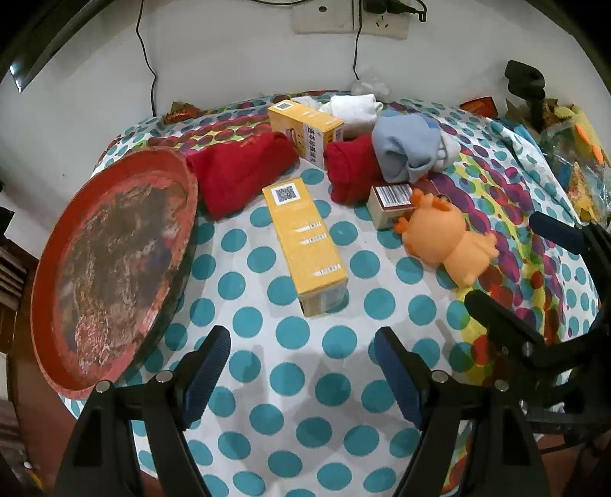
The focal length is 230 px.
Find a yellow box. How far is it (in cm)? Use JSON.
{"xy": [305, 244], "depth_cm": 13.7}
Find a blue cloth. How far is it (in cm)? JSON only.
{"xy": [408, 147], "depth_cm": 13.8}
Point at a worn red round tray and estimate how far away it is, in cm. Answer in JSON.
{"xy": [110, 263], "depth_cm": 20.8}
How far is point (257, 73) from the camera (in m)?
0.284
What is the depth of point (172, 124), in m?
0.324
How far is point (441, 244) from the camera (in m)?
0.144
